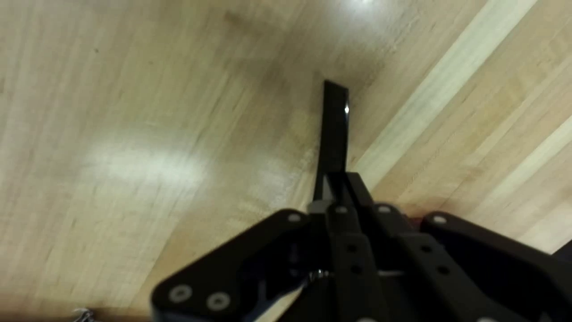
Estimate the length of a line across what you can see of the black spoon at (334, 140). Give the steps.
True size: about 1.4 cm
Endpoints: (320, 139), (347, 142)
Size in pixels = sqrt((347 - 320)^2 + (142 - 139)^2) = 27 px
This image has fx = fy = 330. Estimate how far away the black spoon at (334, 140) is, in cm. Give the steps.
Distance = focal length * true size / size in pixels = 330 * 1.4 / 27 = 17.1 cm
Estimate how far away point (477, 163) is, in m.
0.23
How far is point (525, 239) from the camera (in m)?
0.32
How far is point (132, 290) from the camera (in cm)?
20.7
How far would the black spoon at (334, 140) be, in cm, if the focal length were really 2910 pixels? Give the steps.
Distance = focal length * true size / size in pixels = 2910 * 1.4 / 27 = 150.9 cm
